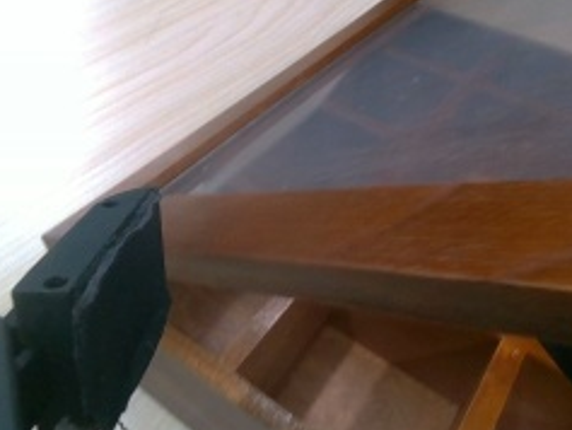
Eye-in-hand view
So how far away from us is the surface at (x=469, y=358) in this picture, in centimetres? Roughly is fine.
20 centimetres
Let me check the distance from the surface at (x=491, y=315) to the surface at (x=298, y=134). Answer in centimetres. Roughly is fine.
15 centimetres
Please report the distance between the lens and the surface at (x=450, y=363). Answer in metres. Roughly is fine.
0.20 metres
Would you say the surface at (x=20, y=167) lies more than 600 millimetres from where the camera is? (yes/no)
no
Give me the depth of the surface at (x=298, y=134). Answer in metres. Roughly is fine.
0.21 metres
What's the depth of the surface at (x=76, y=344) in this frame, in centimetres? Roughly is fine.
7 centimetres
